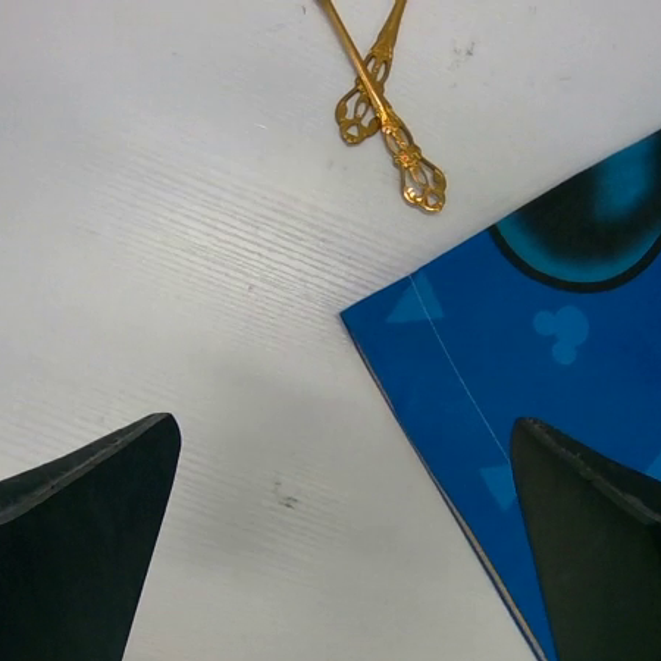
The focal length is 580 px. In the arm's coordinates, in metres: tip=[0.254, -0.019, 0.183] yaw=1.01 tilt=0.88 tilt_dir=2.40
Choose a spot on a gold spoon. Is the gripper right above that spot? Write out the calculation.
Gold spoon: at (422, 179)
Going straight down, the gripper lands at: (291, 387)
Gap right in the picture ≈ 0.073 m
Gap up in the picture ≈ 0.115 m
Picture right, in the arm's axes = (cos(yaw), sin(yaw)) = (cos(1.01), sin(1.01)) = (0.532, 0.847)
Picture up, in the arm's axes = (-sin(yaw), cos(yaw)) = (-0.847, 0.532)
Move = gap right × picture right + gap up × picture up = 0.073 × (0.532, 0.847) + 0.115 × (-0.847, 0.532) = (-0.059, 0.123) m
Target = tip + move = (0.254, -0.019) + (-0.059, 0.123) = (0.195, 0.104) m
Distance to move = √((-0.059)² + 0.123²) = 0.136 m
Lined up (within 0.02 m)? 0.136 ≥ 0.02, so no
